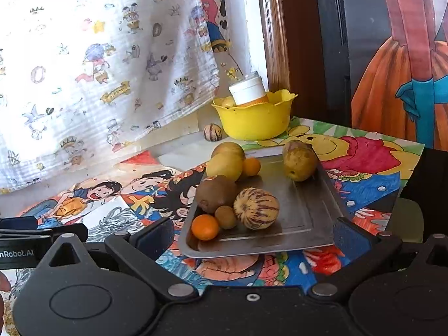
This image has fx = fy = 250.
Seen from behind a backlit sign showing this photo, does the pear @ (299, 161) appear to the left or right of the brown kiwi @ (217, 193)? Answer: Left.
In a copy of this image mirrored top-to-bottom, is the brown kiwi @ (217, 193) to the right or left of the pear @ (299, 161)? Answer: Left.
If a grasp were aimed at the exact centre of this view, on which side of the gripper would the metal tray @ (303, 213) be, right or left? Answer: Right.
